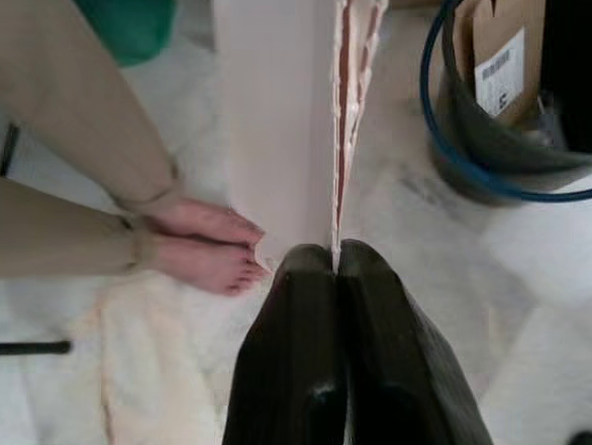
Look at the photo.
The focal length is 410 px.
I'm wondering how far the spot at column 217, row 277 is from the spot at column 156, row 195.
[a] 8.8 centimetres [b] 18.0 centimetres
b
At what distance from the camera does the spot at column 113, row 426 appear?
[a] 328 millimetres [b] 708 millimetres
b
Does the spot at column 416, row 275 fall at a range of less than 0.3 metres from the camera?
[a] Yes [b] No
b
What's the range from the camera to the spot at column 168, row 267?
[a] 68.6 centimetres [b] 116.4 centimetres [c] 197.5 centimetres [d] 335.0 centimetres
a
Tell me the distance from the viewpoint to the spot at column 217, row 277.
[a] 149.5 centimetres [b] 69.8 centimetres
b
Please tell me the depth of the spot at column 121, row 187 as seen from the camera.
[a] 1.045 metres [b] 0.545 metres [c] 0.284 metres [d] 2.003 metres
b
